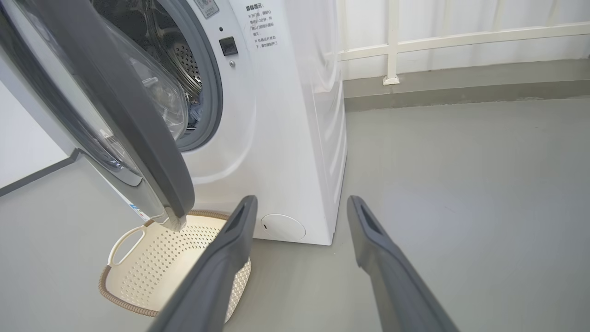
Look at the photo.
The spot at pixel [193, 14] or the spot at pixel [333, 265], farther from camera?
The spot at pixel [333, 265].

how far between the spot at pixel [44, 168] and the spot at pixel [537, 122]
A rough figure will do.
2.33 m.

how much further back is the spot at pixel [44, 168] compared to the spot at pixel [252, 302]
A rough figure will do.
0.75 m.

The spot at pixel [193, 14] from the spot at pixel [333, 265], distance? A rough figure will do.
0.52 m.

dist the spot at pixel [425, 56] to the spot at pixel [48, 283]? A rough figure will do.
1.68 m.

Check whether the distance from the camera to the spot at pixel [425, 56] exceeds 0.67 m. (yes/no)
Yes.

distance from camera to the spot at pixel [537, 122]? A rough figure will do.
0.73 m.

